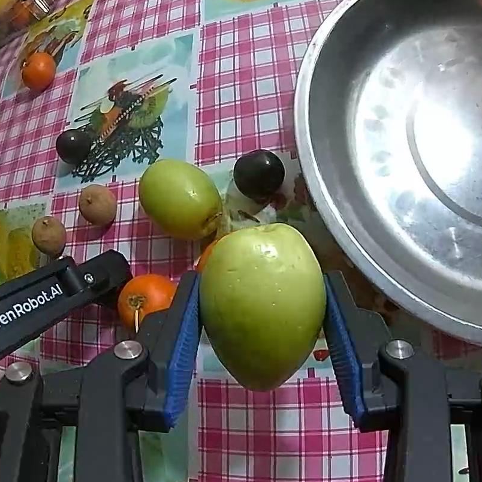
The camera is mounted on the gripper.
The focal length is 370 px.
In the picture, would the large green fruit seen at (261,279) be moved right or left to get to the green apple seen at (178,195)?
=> left
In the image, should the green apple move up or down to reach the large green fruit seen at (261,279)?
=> down
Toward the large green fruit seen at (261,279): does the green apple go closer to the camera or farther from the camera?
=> closer
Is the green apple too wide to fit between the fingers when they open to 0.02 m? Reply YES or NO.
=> YES
